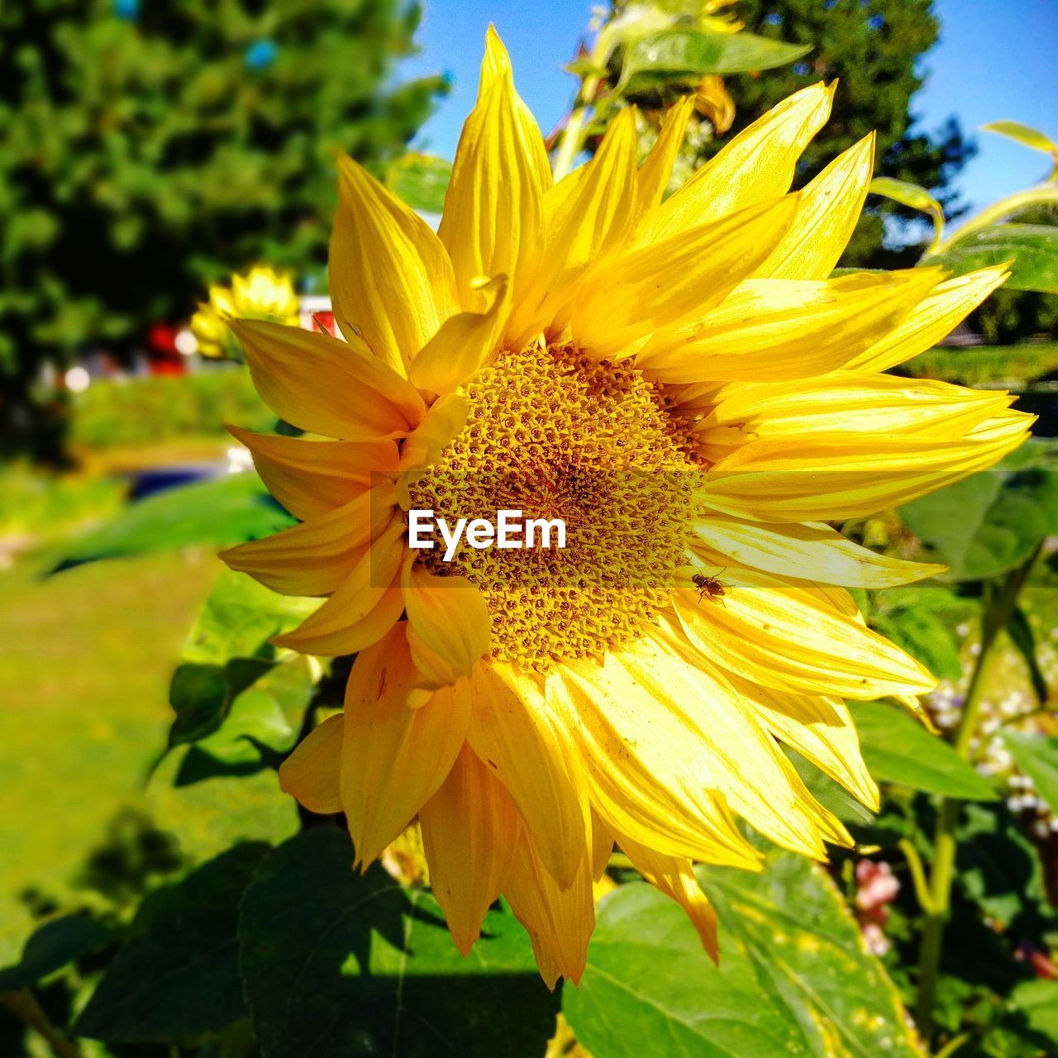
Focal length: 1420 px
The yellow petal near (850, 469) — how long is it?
8.4 cm
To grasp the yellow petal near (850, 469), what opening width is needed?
2.1 cm
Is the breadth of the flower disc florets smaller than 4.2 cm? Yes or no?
no
